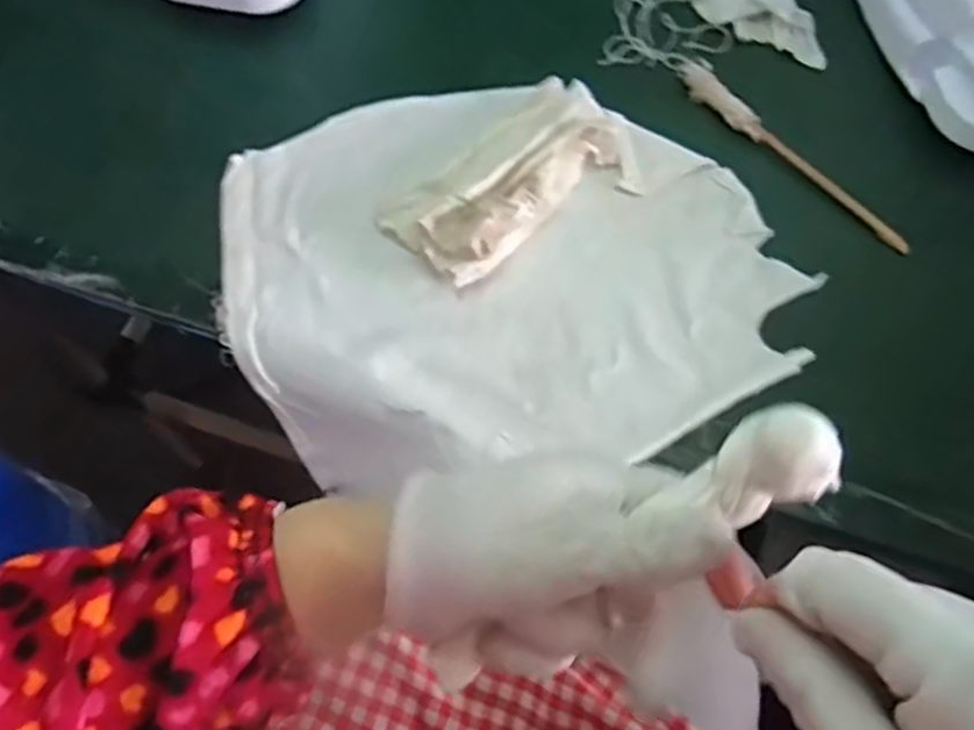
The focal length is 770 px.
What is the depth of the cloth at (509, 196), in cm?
53.2
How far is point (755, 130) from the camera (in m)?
0.548
